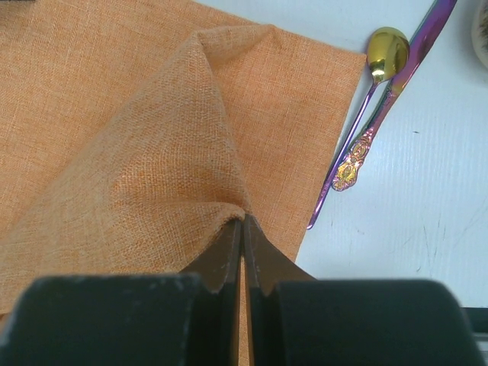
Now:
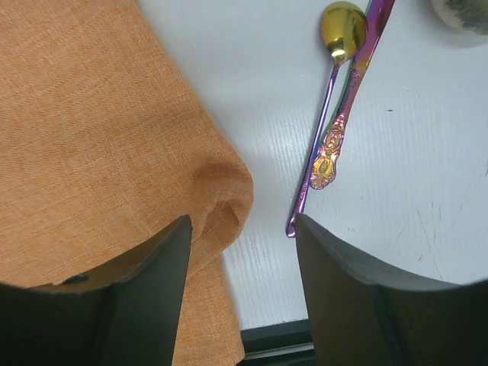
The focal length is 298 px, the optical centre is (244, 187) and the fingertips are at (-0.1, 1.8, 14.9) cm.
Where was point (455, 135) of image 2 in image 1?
[472, 164]
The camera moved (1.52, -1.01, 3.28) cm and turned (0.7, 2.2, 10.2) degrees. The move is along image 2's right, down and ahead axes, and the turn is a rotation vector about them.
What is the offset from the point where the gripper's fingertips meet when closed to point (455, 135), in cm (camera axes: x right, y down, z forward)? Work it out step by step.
Match in image 1: (472, 164)
Lens distortion: small
With the camera's turn undone = (472, 164) rotated by (-0.7, -2.2, -10.2) degrees = (447, 130)
Disparity in x = 447 - 455 = -8 px, too small to triangulate
Depth by eye ~ 26.2 cm
Right of the camera ~ 18.7 cm
Down from the camera ~ -4.6 cm
From the fingertips = (right, down, depth) - fingertips = (18.7, -4.6, 26.2) - (-0.1, 1.8, 14.9) = (18.8, -6.4, 11.3) cm
Is that point where the fingertips would close? no
